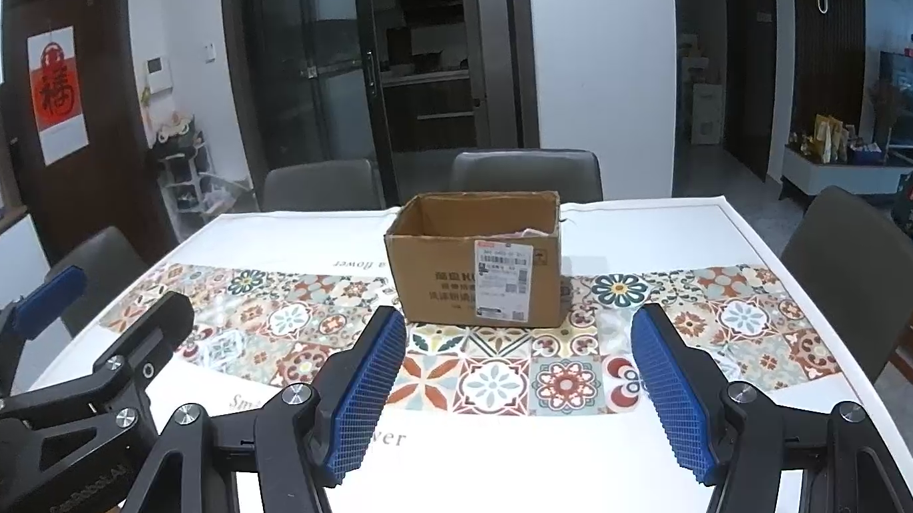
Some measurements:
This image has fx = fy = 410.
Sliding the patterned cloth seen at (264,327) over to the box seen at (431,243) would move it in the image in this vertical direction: up.
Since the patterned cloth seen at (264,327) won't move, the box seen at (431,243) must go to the left in the image to meet it.
